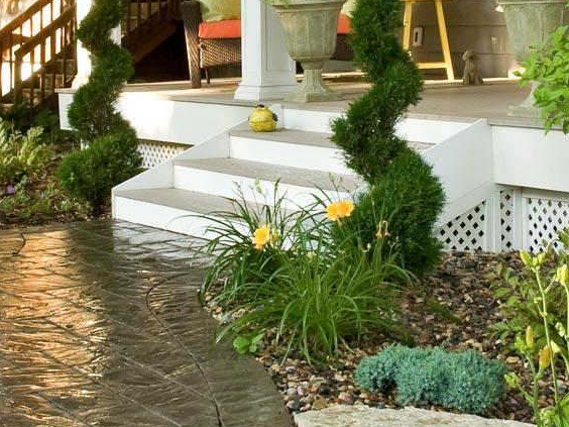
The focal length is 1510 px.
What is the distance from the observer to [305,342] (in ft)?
17.4

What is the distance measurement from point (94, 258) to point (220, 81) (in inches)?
188

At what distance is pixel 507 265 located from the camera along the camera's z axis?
6767 millimetres

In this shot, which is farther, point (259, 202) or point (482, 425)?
point (259, 202)

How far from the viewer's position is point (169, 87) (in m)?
11.7

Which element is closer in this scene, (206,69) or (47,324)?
(47,324)

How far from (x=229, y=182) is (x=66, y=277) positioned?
1.57m

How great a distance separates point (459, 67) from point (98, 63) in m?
2.90

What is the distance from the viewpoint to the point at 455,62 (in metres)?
11.7

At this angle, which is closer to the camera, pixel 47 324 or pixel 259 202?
pixel 47 324

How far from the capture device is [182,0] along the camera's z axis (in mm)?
13794

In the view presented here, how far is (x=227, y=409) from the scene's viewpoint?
15.9 ft

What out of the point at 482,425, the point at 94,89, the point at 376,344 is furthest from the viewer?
the point at 94,89

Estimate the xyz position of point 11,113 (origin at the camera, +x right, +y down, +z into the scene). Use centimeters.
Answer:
(-234, -85, 1300)

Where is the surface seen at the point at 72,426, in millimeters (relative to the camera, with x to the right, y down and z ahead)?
(-657, 659, 4660)

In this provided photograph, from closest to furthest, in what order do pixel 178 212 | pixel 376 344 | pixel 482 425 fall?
pixel 482 425
pixel 376 344
pixel 178 212

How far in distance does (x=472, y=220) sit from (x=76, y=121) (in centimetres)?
385

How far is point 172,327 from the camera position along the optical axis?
600 centimetres

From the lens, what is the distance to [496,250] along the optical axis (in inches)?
292

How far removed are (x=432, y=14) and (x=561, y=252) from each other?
5782mm

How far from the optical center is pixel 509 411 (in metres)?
4.89

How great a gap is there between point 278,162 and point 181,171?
683mm

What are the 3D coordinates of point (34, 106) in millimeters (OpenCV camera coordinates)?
(-2173, -929, 13204)
